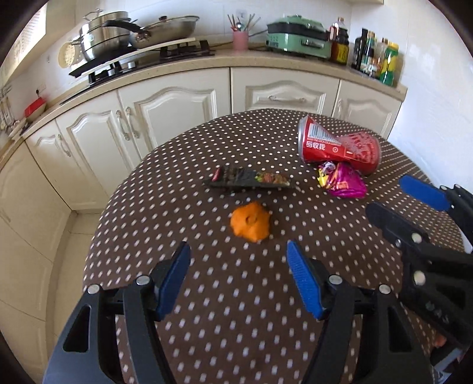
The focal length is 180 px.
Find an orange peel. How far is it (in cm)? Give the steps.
Location: (249, 221)
Edge pixels: (232, 231), (270, 215)
Span in pixels = √((270 − 232)² + (231 − 215)²) = 41 px
True span ≈ 3.8 cm
Depth = focal length × true span ÷ span in pixels = 180 × 3.8 ÷ 41 = 16.7 cm
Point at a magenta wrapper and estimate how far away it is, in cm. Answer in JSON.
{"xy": [344, 181], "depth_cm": 16.5}
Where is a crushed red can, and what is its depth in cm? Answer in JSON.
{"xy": [340, 144], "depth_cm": 16.2}
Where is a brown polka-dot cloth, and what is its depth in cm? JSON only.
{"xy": [183, 183], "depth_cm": 19.8}
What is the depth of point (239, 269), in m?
0.136
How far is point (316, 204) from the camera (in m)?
0.178
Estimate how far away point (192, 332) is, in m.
0.102
